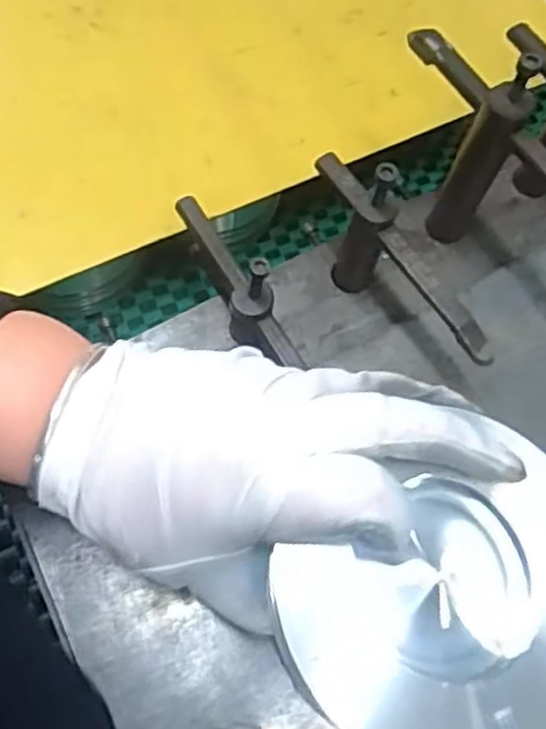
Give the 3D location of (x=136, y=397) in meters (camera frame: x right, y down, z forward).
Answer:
(-0.050, 0.011, 0.277)

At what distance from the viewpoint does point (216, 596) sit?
291mm

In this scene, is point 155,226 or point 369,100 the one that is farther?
point 369,100

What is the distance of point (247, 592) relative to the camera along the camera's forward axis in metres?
0.289

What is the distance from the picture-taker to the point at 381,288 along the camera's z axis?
417 mm

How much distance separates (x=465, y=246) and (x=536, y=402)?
0.097 meters

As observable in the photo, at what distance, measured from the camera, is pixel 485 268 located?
0.420 meters

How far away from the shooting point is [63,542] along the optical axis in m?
0.353

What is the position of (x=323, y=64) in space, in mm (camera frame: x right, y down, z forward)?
(37, -220, 519)

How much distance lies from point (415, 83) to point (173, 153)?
0.184 m

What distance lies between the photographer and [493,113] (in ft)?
1.062

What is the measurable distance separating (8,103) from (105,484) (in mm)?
332

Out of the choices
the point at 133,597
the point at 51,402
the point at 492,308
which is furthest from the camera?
the point at 492,308

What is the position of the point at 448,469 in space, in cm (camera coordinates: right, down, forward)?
(6.0, 3.4, 27.0)

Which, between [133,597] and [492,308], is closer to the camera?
[133,597]

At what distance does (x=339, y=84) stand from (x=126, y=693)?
396 millimetres

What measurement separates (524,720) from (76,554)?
0.638 ft

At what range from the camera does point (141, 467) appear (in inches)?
10.30

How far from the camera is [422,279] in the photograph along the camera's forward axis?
0.342 metres

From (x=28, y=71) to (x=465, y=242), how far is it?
0.317m

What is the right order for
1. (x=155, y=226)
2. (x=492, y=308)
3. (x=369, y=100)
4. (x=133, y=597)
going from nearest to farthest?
1. (x=133, y=597)
2. (x=492, y=308)
3. (x=155, y=226)
4. (x=369, y=100)

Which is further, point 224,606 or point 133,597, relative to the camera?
point 133,597

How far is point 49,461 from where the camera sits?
266 millimetres
